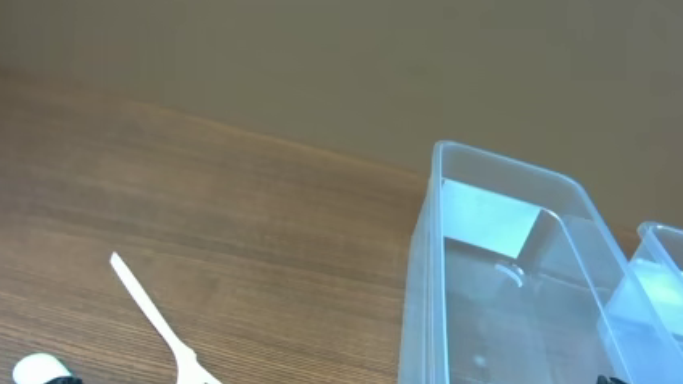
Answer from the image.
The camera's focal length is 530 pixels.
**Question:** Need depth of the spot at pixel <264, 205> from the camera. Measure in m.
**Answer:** ~0.483 m

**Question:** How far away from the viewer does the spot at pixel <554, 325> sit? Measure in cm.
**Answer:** ~42.8 cm

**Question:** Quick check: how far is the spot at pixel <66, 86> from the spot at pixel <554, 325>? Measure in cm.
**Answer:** ~57.5 cm

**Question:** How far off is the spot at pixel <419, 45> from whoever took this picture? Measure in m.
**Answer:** ~0.569 m

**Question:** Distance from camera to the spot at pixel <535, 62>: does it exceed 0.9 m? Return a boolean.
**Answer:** false

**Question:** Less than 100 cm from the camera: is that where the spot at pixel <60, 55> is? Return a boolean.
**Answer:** true

